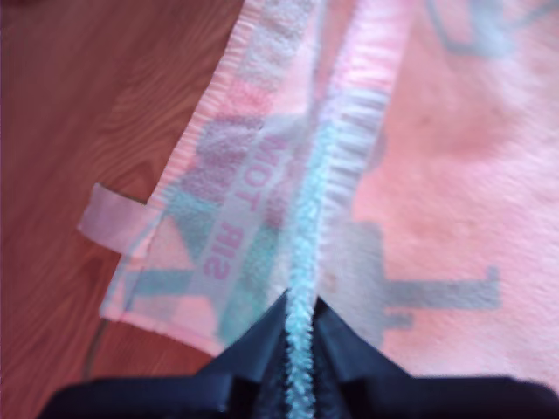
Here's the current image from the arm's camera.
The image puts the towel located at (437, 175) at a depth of 21.6 cm.
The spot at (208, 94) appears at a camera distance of 25.1 cm.
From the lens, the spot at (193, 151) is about 25.0 cm away.
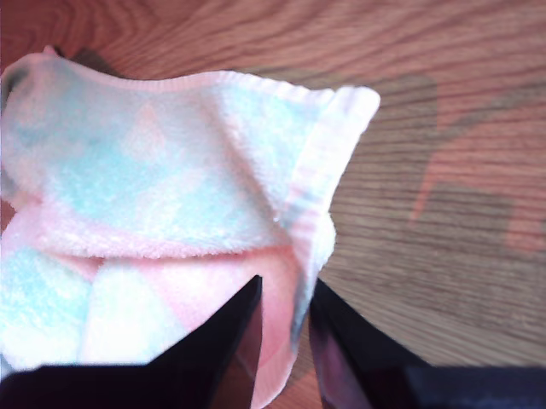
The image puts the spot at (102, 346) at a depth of 17.7 cm.
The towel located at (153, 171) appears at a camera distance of 17.2 cm.
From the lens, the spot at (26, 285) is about 19.8 cm away.
